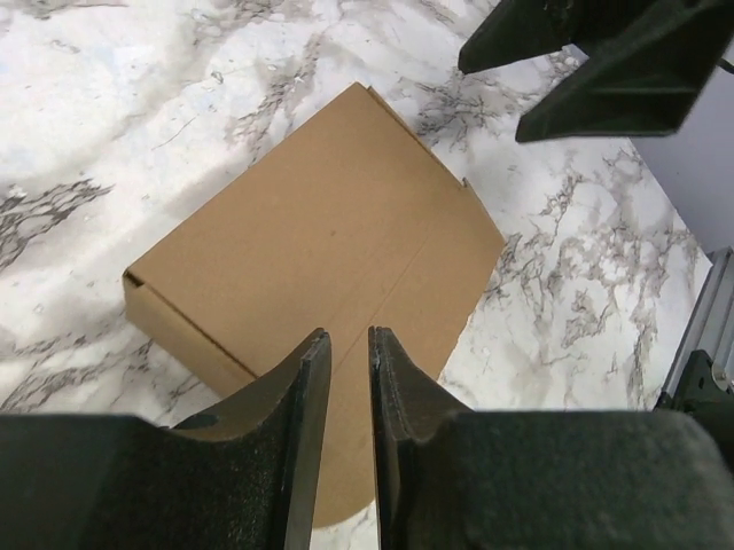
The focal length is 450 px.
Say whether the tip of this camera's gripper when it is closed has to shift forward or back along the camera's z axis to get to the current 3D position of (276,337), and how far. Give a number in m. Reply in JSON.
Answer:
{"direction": "forward", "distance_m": 0.043}

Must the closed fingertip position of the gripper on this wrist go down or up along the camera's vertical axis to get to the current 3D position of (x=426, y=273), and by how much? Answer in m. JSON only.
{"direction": "up", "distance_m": 0.023}

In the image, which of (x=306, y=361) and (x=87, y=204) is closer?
(x=306, y=361)

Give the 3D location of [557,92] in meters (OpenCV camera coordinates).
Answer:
(0.085, -0.086, 0.203)

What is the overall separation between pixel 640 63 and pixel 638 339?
31.5cm

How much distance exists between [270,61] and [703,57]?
24.5 centimetres

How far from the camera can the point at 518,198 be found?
0.40 metres

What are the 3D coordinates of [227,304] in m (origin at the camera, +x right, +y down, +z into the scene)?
(-0.060, 0.010, 0.186)

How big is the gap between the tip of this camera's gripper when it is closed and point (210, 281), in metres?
0.07

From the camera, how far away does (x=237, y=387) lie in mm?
193

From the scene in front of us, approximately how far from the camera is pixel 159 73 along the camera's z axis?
0.26 metres

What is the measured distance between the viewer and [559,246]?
411 millimetres

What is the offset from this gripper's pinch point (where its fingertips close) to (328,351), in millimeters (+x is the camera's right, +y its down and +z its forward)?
(-7, 5, 1)

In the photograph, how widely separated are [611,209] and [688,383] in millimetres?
193

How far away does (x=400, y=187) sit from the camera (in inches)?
10.10

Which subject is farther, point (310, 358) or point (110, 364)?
point (110, 364)

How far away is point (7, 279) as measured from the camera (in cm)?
19.4

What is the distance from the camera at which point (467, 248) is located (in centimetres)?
26.7

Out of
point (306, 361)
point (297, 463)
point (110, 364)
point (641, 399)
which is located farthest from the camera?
point (641, 399)

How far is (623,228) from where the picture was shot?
0.48 m

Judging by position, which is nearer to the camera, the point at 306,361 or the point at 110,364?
the point at 306,361

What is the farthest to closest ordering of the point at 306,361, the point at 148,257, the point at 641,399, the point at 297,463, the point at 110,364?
the point at 641,399
the point at 110,364
the point at 148,257
the point at 306,361
the point at 297,463

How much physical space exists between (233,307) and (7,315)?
9.8 cm

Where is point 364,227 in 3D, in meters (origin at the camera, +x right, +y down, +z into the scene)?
(-0.004, -0.028, 0.234)

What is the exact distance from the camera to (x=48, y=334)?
0.20m

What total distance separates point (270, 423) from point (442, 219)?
0.21 metres
